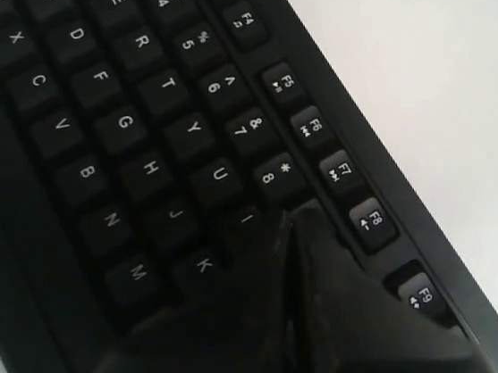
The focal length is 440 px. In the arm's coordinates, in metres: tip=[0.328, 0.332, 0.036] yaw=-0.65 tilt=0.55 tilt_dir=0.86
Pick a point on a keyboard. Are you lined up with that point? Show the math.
Keyboard: at (175, 109)
Going straight down, the gripper lands at: (285, 256)
Gap right in the picture ≈ -0.040 m
Gap up in the picture ≈ 0.049 m
Picture right, in the arm's axes = (cos(yaw), sin(yaw)) = (cos(-0.65), sin(-0.65)) = (0.796, -0.605)
Picture up, in the arm's axes = (-sin(yaw), cos(yaw)) = (0.605, 0.796)
Move = gap right × picture right + gap up × picture up = -0.040 × (0.796, -0.605) + 0.049 × (0.605, 0.796) = (-0.002, 0.063) m
Target = tip + move = (0.328, 0.332) + (-0.002, 0.063) = (0.326, 0.395) m
Length of the move = √((-0.002)² + 0.063²) = 0.063 m
Lined up (within 0.02 m)? 0.063 ≥ 0.02, so no
